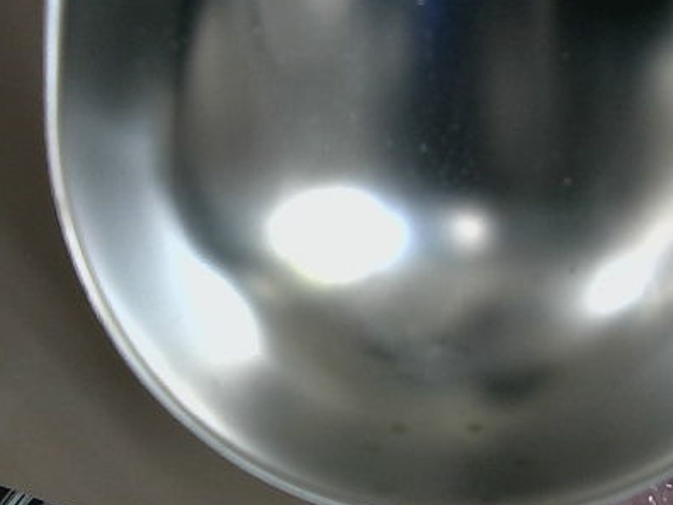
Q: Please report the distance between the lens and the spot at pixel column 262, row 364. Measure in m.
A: 0.117 m.
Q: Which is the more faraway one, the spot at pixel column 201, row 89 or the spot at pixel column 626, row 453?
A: The spot at pixel column 201, row 89.
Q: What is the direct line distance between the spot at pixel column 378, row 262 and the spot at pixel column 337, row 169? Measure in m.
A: 0.015 m.
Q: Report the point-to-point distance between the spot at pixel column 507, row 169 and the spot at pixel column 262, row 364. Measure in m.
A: 0.046 m.
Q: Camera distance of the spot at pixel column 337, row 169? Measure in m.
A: 0.119 m.
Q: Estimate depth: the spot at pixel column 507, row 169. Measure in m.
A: 0.114 m.
